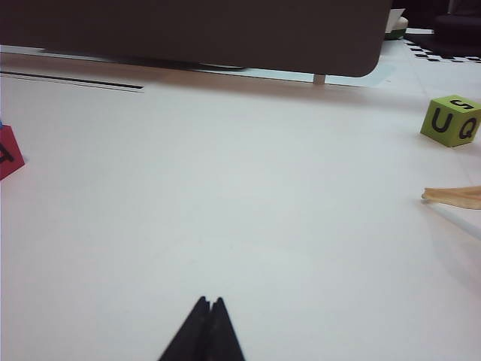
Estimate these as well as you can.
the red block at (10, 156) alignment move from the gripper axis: Left 27 cm and down 10 cm.
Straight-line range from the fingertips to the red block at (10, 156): 40 cm.
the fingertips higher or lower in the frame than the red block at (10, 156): Lower.
